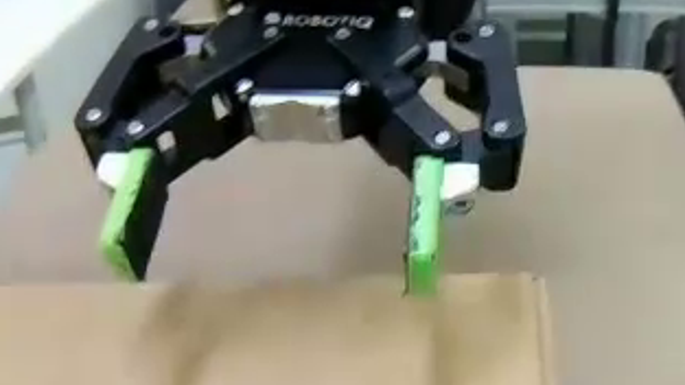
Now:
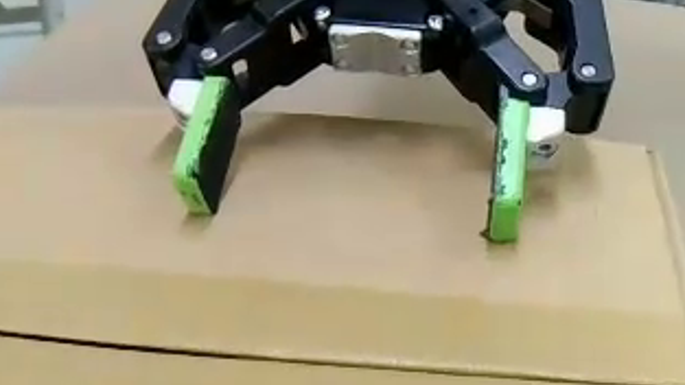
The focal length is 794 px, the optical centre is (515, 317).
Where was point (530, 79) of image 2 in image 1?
moved
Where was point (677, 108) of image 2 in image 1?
[609, 183]
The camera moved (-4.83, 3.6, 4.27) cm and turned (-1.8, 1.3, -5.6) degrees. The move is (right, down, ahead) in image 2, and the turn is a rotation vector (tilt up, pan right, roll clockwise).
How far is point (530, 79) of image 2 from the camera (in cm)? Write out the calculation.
In image 1: it moved, so can't triangulate
Depth ≈ 23.3 cm
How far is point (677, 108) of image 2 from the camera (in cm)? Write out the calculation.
In image 1: (609, 183)
Lens distortion: too large to triangulate
Depth ≈ 54.9 cm
